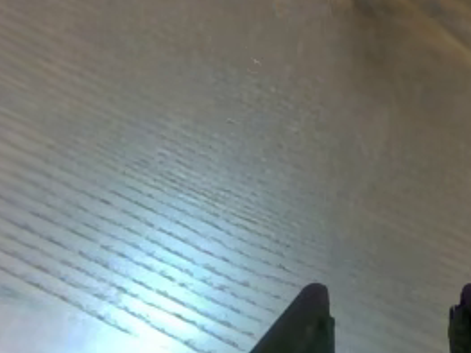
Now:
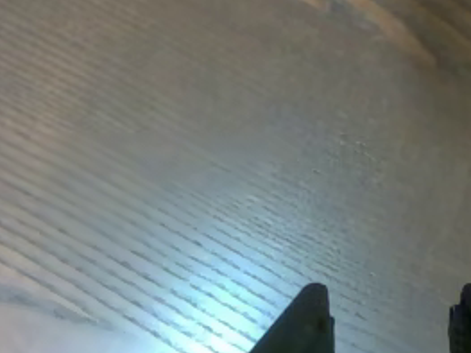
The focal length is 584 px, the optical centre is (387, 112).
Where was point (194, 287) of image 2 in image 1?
[104, 248]
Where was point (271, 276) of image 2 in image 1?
[188, 232]
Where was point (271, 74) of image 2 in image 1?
[177, 20]
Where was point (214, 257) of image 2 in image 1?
[124, 215]
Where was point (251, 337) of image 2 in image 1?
[169, 296]
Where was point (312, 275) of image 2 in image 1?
[231, 229]
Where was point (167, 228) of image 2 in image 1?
[71, 187]
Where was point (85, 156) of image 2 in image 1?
out of view
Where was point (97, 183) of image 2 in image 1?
out of view
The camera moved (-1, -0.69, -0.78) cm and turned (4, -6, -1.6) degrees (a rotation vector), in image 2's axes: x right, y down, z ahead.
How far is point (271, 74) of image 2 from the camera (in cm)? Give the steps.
In image 1: (177, 20)
Lens distortion: small
Without the rotation = (177, 20) rotated by (-4, 6, 1.6) degrees = (247, 59)
Shift in x = 247 - 271 = -24 px
Pixels from centre = 247 - 387 = -140 px
Depth = (focal length * move right - pixels from centre * move ahead) / shift = (584 * (-1) - (-140) * (-0.78)) / (-24) = (-584 - 109.2) / (-24) = -693.2 / (-24) = 28.9 cm
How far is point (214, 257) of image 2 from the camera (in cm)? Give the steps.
In image 1: (124, 215)
Lens distortion: small
Without the rotation = (124, 215) rotated by (-4, 6, 1.6) degrees = (188, 246)
Shift in x = 188 - 214 = -26 px
Pixels from centre = 188 - 387 = -199 px
Depth = (focal length * move right - pixels from centre * move ahead) / shift = (584 * (-1) - (-199) * (-0.78)) / (-26) = (-584 - 155.22) / (-26) = -739.22 / (-26) = 28.4 cm
